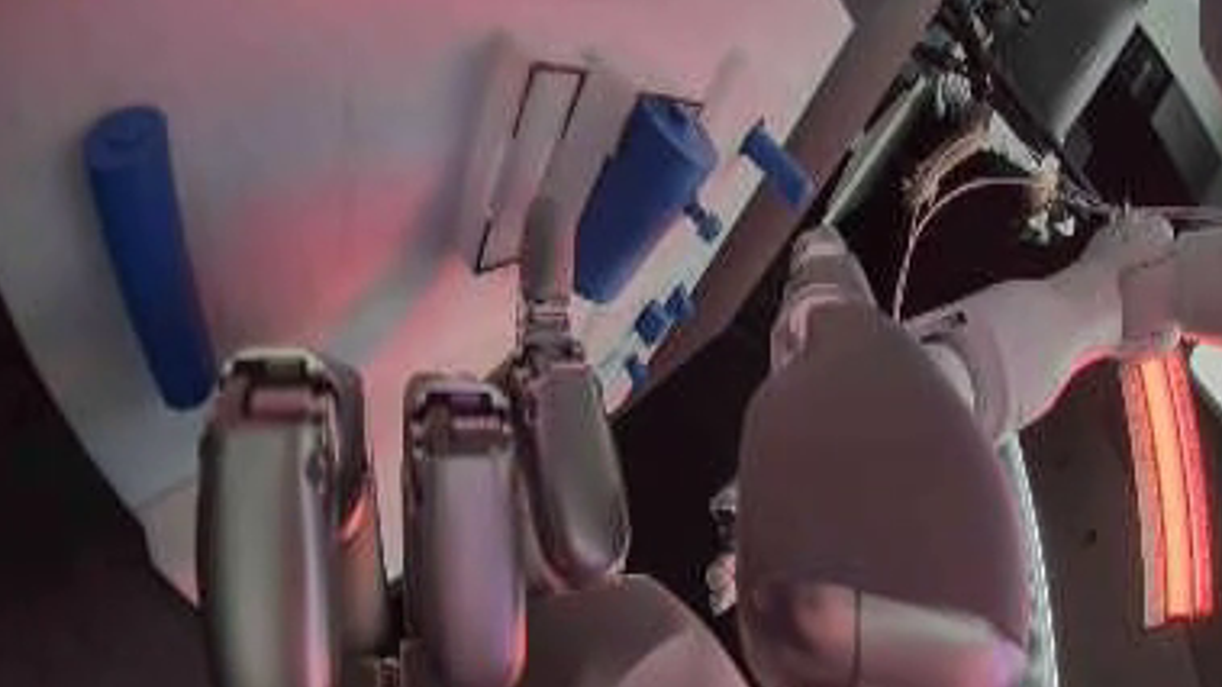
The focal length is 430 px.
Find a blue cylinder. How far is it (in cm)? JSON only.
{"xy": [662, 156], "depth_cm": 12.0}
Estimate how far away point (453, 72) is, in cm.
8.8
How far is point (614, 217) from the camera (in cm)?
13.4
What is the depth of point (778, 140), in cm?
27.9
